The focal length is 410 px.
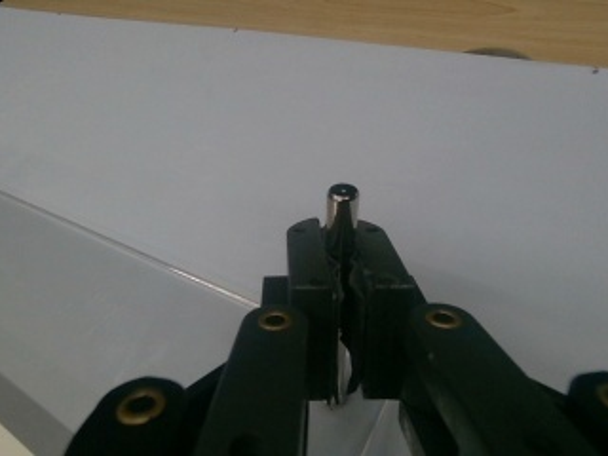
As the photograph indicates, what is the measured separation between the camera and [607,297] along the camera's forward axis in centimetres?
12.1

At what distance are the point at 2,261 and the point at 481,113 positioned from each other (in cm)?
21.9

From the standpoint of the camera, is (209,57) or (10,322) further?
(209,57)

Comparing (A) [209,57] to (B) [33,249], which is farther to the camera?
(A) [209,57]

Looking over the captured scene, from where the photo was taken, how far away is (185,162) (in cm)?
19.6

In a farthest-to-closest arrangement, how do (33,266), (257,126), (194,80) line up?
(194,80)
(257,126)
(33,266)

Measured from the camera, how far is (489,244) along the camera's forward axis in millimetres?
139

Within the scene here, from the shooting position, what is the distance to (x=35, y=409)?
0.433 ft

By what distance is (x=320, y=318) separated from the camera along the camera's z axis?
0.252 ft

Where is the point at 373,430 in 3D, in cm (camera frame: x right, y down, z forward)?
(1.6, 4.6, 9.3)

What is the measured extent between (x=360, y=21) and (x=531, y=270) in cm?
21.5

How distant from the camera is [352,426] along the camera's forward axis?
0.094 metres

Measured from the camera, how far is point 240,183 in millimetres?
180

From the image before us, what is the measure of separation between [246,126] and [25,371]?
13.7 cm

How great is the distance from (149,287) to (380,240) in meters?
0.099

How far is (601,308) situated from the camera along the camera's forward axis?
12.0cm

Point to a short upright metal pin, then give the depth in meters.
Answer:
(344,202), 0.092 meters

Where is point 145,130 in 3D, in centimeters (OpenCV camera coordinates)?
(-8.5, -5.2, 21.9)
